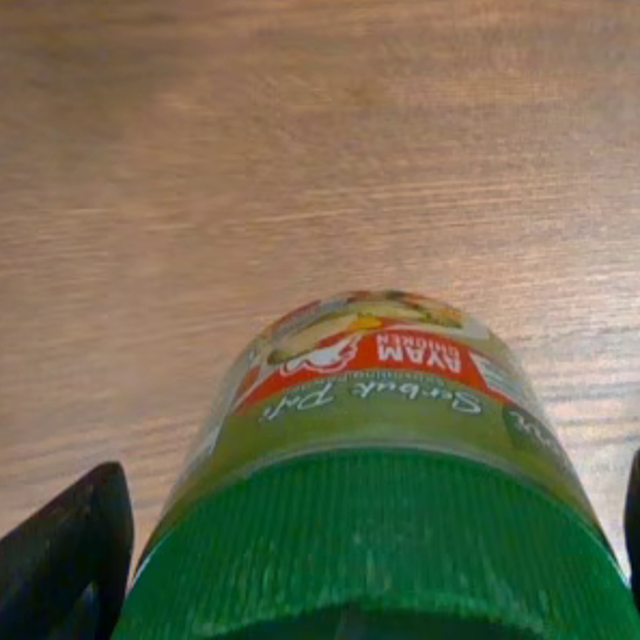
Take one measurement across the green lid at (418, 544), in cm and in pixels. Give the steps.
Physical size: about 4.9 cm
Edge pixels: (158, 544), (604, 544)
Apparent size = 604 - 158 = 446 px
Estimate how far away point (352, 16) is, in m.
0.229
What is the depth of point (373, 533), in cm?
6.6
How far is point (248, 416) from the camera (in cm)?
8.8
